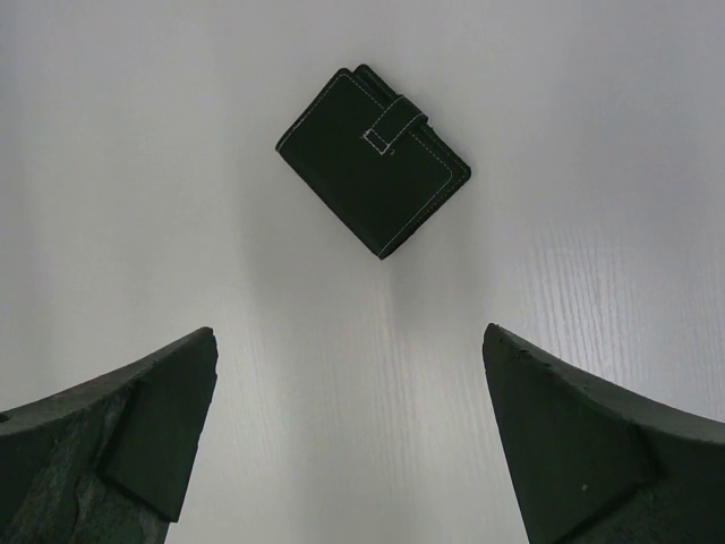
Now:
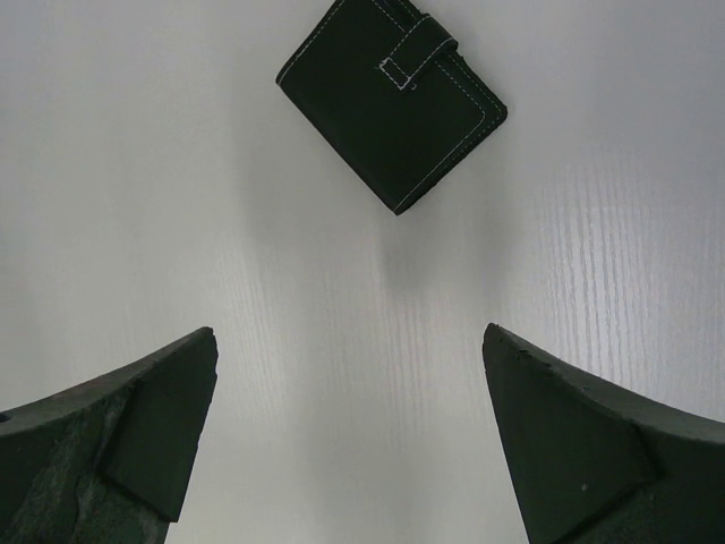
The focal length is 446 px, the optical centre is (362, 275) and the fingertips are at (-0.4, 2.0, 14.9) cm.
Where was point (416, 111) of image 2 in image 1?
[395, 171]
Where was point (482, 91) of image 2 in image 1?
[449, 155]
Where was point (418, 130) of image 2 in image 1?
[397, 187]
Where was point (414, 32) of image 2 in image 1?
[391, 109]
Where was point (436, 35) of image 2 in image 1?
[409, 111]
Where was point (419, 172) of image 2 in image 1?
[399, 222]
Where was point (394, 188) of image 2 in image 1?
[378, 235]
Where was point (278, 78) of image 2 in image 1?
[277, 146]
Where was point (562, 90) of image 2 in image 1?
[515, 153]
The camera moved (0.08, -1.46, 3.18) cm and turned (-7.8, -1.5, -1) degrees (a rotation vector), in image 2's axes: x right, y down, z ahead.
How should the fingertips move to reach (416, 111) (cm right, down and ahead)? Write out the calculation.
Match in image 1: (395, 171)
Lens distortion: small
Corrected for the turn = (395, 171) rotated by (7.8, 1.5, 1) degrees = (411, 105)
Disparity in y = 105 - 111 = -6 px, too small to triangulate
Estimated depth: about 23.2 cm
Right of the camera = (x - centre x) * depth / focal length = (416 - 362) * 23.2 / 446 = 2.8 cm
Down from the camera = (y - centre y) * depth / focal length = (111 - 275) * 23.2 / 446 = -8.5 cm
From the fingertips = (right, down, depth) - fingertips = (2.8, -8.5, 23.2) - (-0.4, 2.0, 14.9) = (3.2, -10.5, 8.3) cm
Would closing now pinch that exact spot? no
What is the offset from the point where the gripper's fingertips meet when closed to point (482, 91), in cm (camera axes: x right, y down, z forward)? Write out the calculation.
Match in image 1: (449, 155)
Lens distortion: small
Corrected for the turn = (449, 155) rotated by (7.8, 1.5, 1) degrees = (468, 88)
Disparity in x = 468 - 482 = -14 px
Pixels from centre = 468 - 362 = 106 px
Depth = (focal length * move right - pixels from centre * move ahead) / disparity = (446 * 0.08 - 106 * 3.18) / (-14) = (35.68 - 337.08) / (-14) = -301.4 / (-14) = 21.5 cm
Right of the camera = (x - centre x) * depth / focal length = (482 - 362) * 21.5 / 446 = 5.8 cm
Down from the camera = (y - centre y) * depth / focal length = (91 - 275) * 21.5 / 446 = -8.9 cm
From the fingertips = (right, down, depth) - fingertips = (5.8, -8.9, 21.5) - (-0.4, 2.0, 14.9) = (6.2, -10.9, 6.6) cm
Would closing now pinch that exact spot? no
